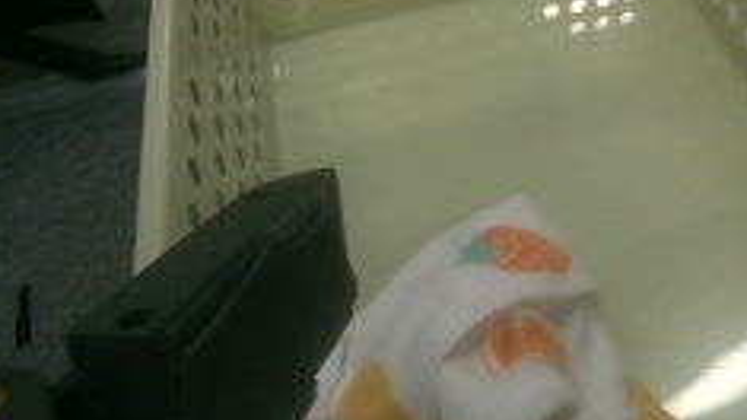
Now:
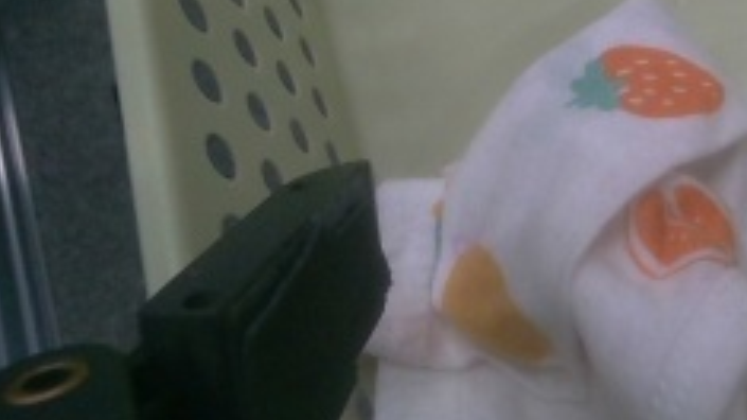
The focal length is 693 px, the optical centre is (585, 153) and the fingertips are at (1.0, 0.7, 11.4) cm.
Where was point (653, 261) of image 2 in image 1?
[498, 364]
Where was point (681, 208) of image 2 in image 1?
[526, 333]
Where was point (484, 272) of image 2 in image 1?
[375, 379]
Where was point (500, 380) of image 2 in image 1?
out of view
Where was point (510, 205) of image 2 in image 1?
[401, 329]
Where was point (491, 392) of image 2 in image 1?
out of view
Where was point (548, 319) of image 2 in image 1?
[417, 406]
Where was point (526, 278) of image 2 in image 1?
[405, 377]
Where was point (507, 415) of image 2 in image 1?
out of view
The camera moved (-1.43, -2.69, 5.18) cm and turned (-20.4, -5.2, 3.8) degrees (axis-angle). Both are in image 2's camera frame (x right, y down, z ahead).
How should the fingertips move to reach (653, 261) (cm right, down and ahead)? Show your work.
Same point in image 1: (498, 364)
Lens distortion: small
Without the rotation = (498, 364) rotated by (20.4, 5.2, -3.8) degrees = (570, 113)
Parallax in y = 113 - 261 = -148 px
Pixels from centre = 113 - 153 = -40 px
Depth = (focal length * move down - pixels from centre * move ahead) / parallax = (693 * (-2.69) - (-40) * 5.18) / (-148) = (-1864.17 - (-207.2)) / (-148) = -1656.97 / (-148) = 11.2 cm
Right of the camera = (x - centre x) * depth / focal length = (653 - 585) * 11.2 / 693 = 1.1 cm
Down from the camera = (y - centre y) * depth / focal length = (261 - 153) * 11.2 / 693 = 1.7 cm
From the fingertips = (right, down, depth) - fingertips = (1.1, 1.7, 11.2) - (1.0, 0.7, 11.4) = (0.1, 1.0, -0.2) cm
Would the fingertips close on that exact spot? yes
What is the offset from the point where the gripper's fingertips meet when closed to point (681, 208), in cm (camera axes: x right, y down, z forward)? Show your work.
Same point in image 1: (526, 333)
Lens distortion: small
Without the rotation = (526, 333) rotated by (20.4, 5.2, -3.8) degrees = (594, 83)
Parallax in y = 83 - 208 = -125 px
Pixels from centre = 83 - 153 = -70 px
Depth = (focal length * move down - pixels from centre * move ahead) / parallax = (693 * (-2.69) - (-70) * 5.18) / (-125) = (-1864.17 - (-362.6)) / (-125) = -1501.57 / (-125) = 12.0 cm
Right of the camera = (x - centre x) * depth / focal length = (681 - 585) * 12.0 / 693 = 1.7 cm
Down from the camera = (y - centre y) * depth / focal length = (208 - 153) * 12.0 / 693 = 1.0 cm
From the fingertips = (right, down, depth) - fingertips = (1.7, 1.0, 12.0) - (1.0, 0.7, 11.4) = (0.7, 0.3, 0.6) cm
Would the fingertips close on that exact spot? maybe
